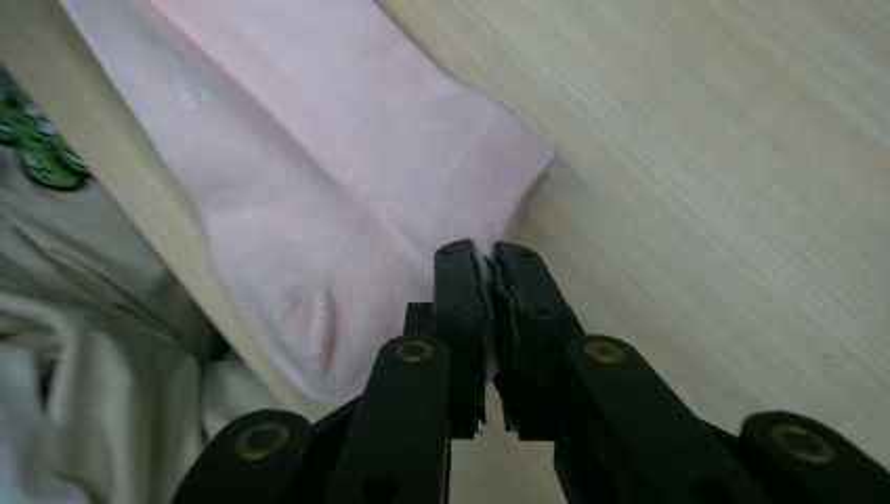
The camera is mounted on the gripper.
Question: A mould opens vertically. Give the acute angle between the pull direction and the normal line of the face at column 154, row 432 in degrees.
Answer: 89

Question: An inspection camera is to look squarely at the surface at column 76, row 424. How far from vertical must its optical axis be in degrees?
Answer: 55

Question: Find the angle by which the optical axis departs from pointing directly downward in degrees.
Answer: 9

